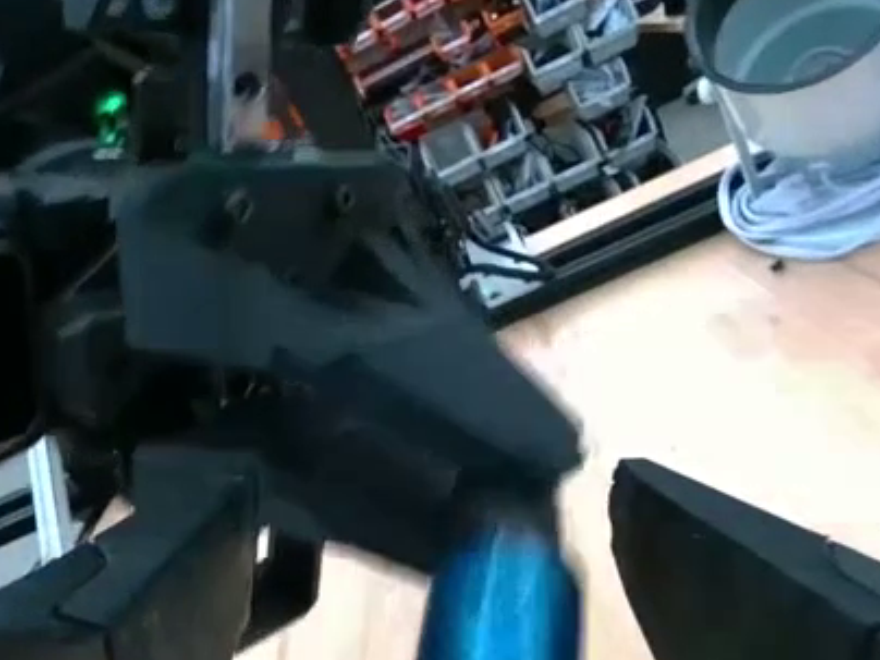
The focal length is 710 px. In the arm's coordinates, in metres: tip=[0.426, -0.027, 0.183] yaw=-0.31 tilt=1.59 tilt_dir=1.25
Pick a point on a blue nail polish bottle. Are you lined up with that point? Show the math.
Blue nail polish bottle: at (499, 621)
Going straight down, the gripper lands at: (429, 481)
Offset right in the image ≈ 0.004 m
Offset up in the image ≈ -0.029 m
Image right, in the arm's axes = (cos(yaw), sin(yaw)) = (cos(-0.31), sin(-0.31)) = (0.952, -0.305)
Image up, in the arm's axes = (-sin(yaw), cos(yaw)) = (0.305, 0.952)
Move = offset right × image right + offset up × image up = 0.004 × (0.952, -0.305) + (-0.029) × (0.305, 0.952) = (-0.005, -0.029) m
Target = tip + move = (0.426, -0.027) + (-0.005, -0.029) = (0.421, -0.056) m
Distance to move = √((-0.005)² + (-0.029)²) = 0.029 m
Lined up (within 0.02 m)? 0.029 ≥ 0.02, so no
